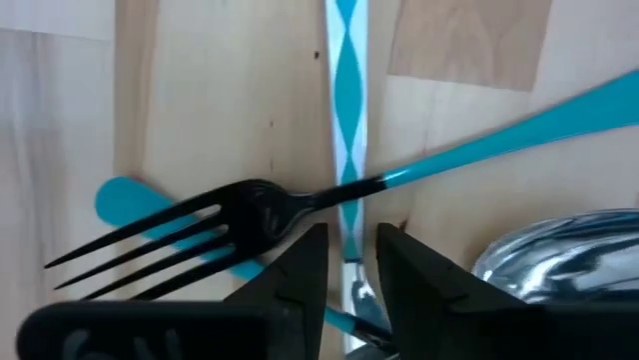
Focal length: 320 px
**Which direction, right or left as seen in the image, should the teal-and-white patterned handle seen at 347,100 be nudged to get it farther from the plain teal handle seen at 500,150?
[A] left [B] right**
[A]

**Told to pick the object farther right in the photo, which should the robot choose: the teal-and-white patterned handle seen at 347,100 or the plain teal handle seen at 500,150?
[A] the plain teal handle [B] the teal-and-white patterned handle**
[A]

**Discarding the one that sits lower in the picture, which of the plain teal handle seen at 500,150 or the fork seen at 262,212 is kept?
[A] the plain teal handle [B] the fork**
[A]

